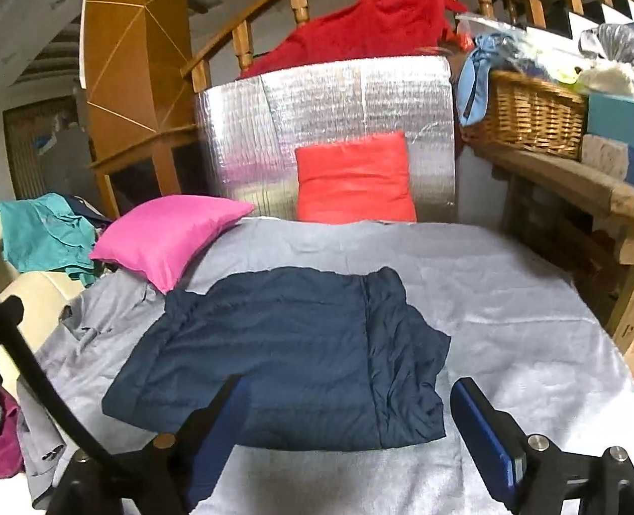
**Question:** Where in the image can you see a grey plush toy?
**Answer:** not in this picture

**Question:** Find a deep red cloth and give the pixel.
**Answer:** (x=363, y=36)

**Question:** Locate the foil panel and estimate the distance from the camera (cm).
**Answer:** (x=333, y=111), 108.0cm

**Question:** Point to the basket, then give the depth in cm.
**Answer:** (x=524, y=116), 59.5cm

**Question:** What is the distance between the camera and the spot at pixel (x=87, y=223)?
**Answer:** roughly 88.7cm

